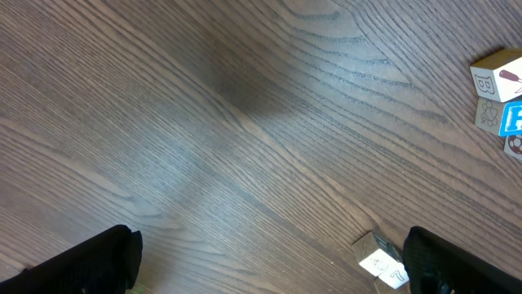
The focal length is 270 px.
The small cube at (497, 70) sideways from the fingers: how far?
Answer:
Something like 0.186 meters right.
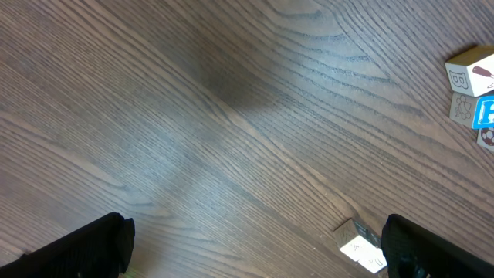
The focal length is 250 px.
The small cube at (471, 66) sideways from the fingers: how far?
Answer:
Something like 0.185 meters right.
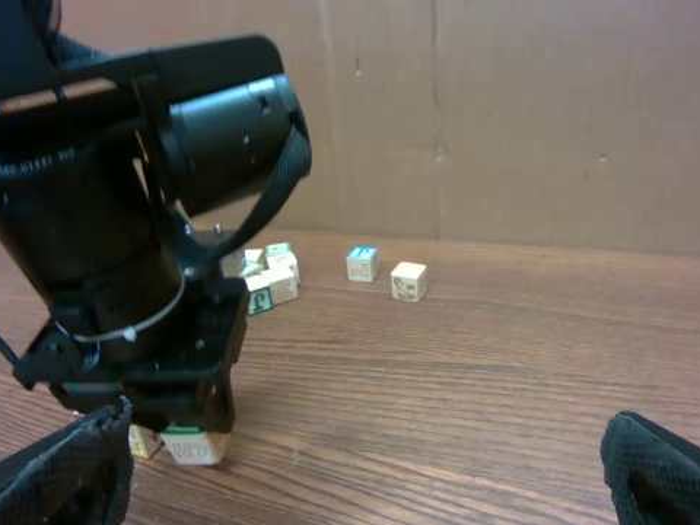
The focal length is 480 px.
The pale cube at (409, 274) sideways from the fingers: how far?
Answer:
Something like 0.030 meters right.
